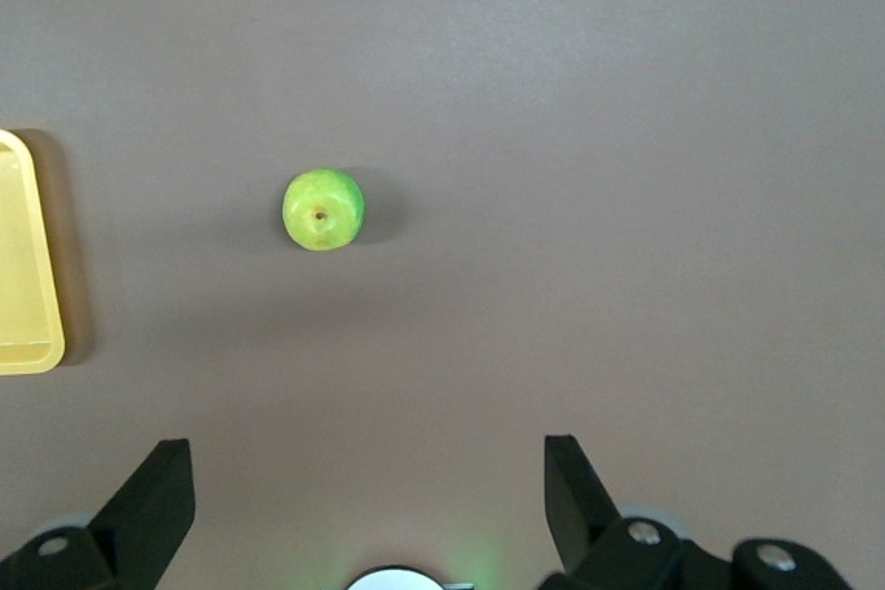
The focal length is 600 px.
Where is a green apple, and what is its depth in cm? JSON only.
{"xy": [323, 198], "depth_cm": 57.0}
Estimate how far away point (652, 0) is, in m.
0.588
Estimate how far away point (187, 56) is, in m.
0.609
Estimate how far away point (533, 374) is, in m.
0.671
